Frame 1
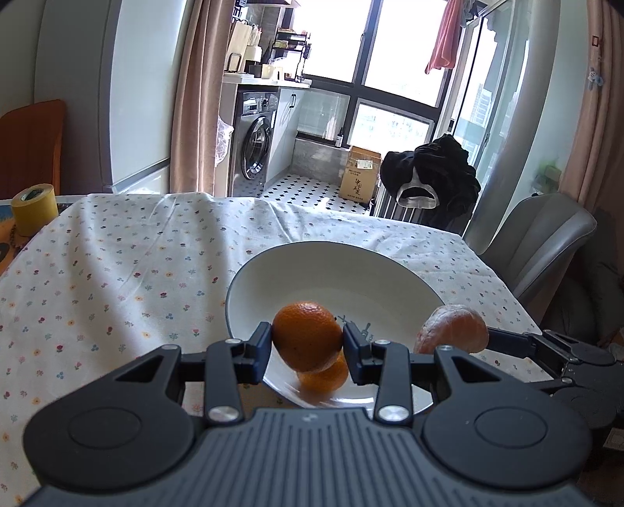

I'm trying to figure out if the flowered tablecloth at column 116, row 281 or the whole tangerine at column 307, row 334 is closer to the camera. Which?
the whole tangerine

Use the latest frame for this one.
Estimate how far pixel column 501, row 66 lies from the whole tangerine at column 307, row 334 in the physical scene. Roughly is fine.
68 in

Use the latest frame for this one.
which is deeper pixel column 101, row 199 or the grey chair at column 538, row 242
the grey chair at column 538, row 242

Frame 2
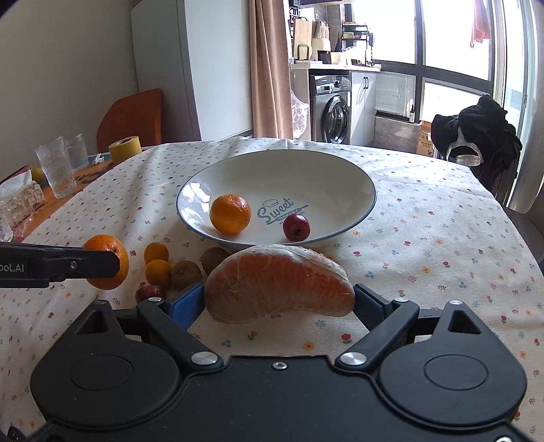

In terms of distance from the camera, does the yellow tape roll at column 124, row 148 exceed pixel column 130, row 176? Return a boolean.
true

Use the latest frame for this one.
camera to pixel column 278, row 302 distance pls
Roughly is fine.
5 in

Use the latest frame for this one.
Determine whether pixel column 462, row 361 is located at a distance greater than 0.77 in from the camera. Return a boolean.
true

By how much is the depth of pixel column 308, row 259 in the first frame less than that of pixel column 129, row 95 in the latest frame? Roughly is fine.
31 in

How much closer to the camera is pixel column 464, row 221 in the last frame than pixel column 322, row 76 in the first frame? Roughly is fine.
83 in

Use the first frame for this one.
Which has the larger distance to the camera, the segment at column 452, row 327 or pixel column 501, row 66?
pixel column 501, row 66

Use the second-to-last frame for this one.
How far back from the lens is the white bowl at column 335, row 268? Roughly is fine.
12 in

